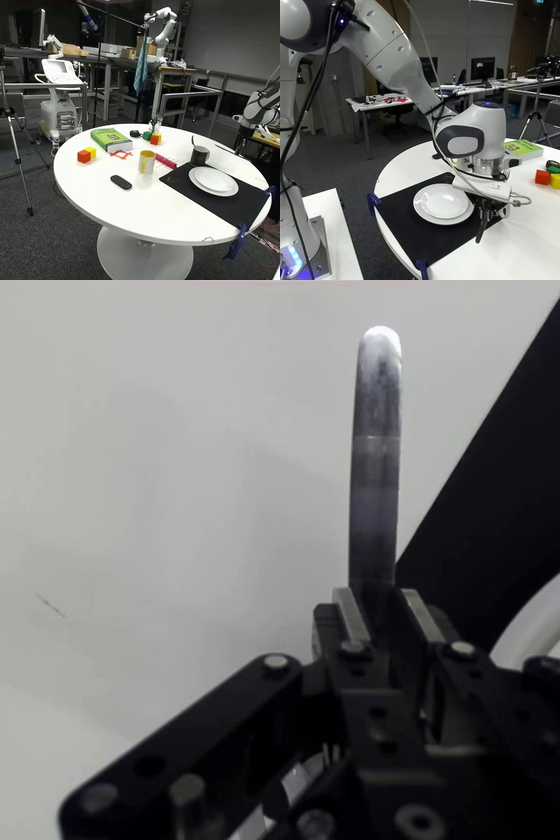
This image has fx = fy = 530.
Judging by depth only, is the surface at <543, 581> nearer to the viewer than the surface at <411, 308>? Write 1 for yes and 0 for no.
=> 0
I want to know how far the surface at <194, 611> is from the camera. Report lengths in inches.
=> 11.9 inches
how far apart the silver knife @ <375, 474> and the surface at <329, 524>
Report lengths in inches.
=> 4.5 inches
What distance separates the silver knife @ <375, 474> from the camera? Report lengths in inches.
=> 6.4 inches
